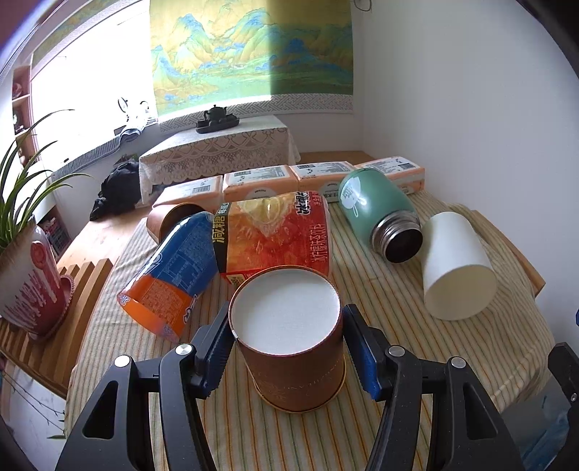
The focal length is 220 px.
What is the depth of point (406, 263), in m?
0.241
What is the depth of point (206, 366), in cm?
6.9
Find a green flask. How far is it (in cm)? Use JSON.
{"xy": [379, 217], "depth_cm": 21.2}
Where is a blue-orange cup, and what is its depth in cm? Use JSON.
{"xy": [174, 271], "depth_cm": 16.6}
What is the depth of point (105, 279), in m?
0.287
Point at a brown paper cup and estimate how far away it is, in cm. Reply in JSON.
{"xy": [290, 344], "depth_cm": 8.6}
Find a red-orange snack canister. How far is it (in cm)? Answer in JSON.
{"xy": [275, 236], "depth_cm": 17.7}
